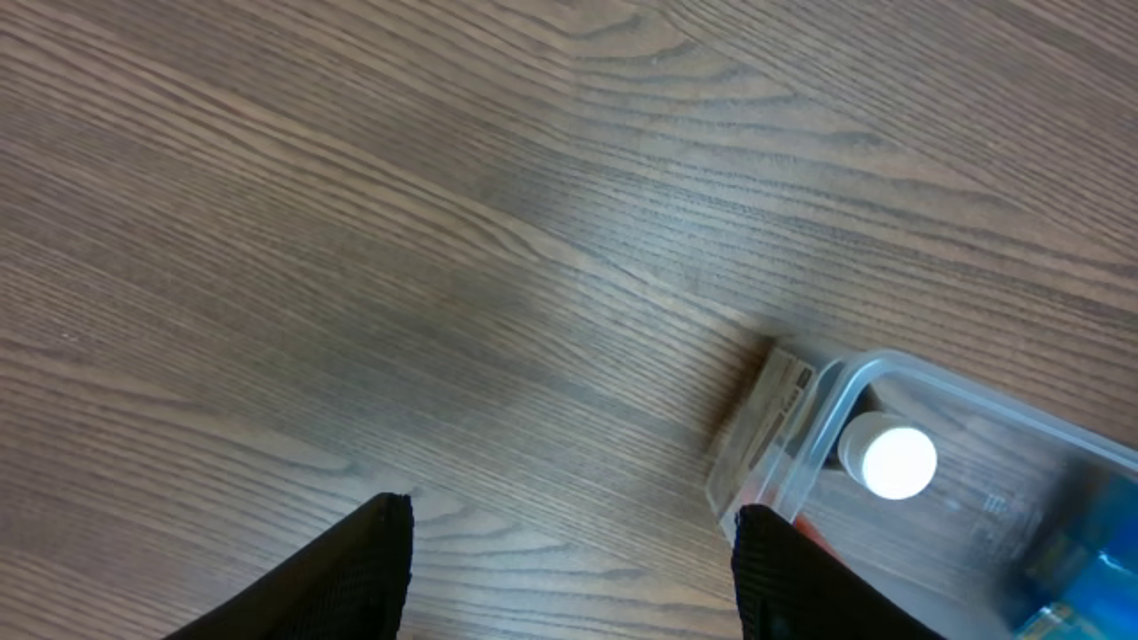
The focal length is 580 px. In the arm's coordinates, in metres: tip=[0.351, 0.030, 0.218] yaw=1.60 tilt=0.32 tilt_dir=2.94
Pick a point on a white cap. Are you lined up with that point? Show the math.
White cap: pixel (886, 452)
Going straight down, the gripper lands at: (538, 323)
Offset right in the image ≈ 0.130 m
Offset up in the image ≈ -0.032 m
Image right, in the arm's axes = (cos(yaw), sin(yaw)) = (cos(1.60), sin(1.60)) = (-0.029, 1.000)
Image up, in the arm's axes = (-sin(yaw), cos(yaw)) = (-1.000, -0.029)
Move = offset right · image right + offset up · image up = 0.130 · (-0.029, 1.000) + (-0.032) · (-1.000, -0.029) = (0.028, 0.131) m
New position = tip + move = (0.351, 0.030) + (0.028, 0.131) = (0.379, 0.161) m
Length of the move = √(0.028² + 0.131²) = 0.134 m
Lined up (within 0.02 m)? 0.134 ≥ 0.02, so no
